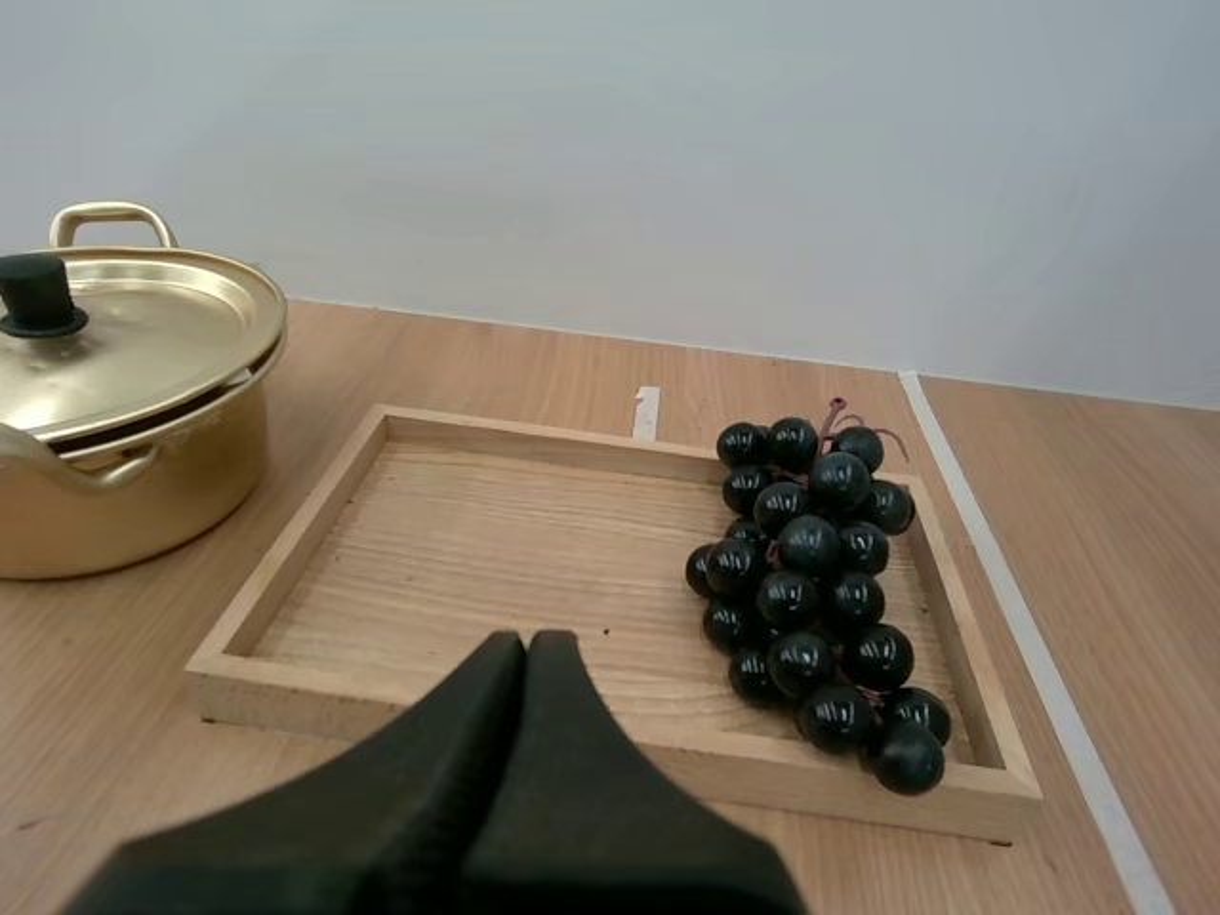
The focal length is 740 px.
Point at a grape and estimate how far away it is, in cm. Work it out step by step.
Position in the image: (811, 589)
Edges: (761, 587), (814, 614)
Size in the image = sqrt((814 - 761)^2 + (614 - 587)^2) = 59 px
True size ≈ 1.8 cm
Depth = focal length * true size / size in the image = 740 * 1.8 / 59 = 22.6 cm
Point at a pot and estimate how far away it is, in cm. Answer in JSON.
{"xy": [115, 410], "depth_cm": 24.5}
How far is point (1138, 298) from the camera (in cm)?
43.3
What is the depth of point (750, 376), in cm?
45.7
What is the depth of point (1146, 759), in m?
0.257
